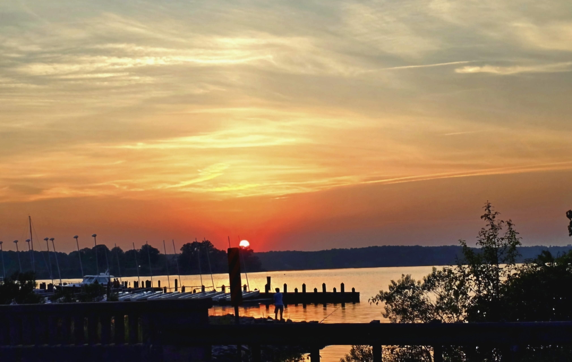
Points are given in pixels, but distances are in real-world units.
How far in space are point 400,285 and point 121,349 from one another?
14.0 meters

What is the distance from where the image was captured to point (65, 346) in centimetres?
891

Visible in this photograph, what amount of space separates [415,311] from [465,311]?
287 cm

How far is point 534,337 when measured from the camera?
24.8 feet

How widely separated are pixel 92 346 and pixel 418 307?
45.9 feet

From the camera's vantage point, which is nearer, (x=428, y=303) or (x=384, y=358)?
(x=384, y=358)

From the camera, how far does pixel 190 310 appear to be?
8516 millimetres

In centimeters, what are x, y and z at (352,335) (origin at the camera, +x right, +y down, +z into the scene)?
(94, 218, 792)

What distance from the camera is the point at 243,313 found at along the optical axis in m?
68.8

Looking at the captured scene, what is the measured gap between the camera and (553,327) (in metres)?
7.46

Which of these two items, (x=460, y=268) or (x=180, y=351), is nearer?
(x=180, y=351)

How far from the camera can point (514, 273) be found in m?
16.7

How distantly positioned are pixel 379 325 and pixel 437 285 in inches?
506

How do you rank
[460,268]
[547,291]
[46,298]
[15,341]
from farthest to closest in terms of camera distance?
[46,298]
[460,268]
[547,291]
[15,341]

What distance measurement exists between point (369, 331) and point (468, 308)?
35.8 ft

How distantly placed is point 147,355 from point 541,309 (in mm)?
11330

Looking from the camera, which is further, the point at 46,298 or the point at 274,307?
the point at 274,307

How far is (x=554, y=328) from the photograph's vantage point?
7.46 meters

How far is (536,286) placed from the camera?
50.8 feet

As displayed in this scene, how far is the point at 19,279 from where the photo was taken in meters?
33.4

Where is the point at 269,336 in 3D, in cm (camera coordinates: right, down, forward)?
(-24, 225, 813)

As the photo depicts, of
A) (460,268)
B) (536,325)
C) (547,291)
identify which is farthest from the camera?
(460,268)

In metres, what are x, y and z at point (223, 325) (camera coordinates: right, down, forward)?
(-0.91, 2.09, 8.13)
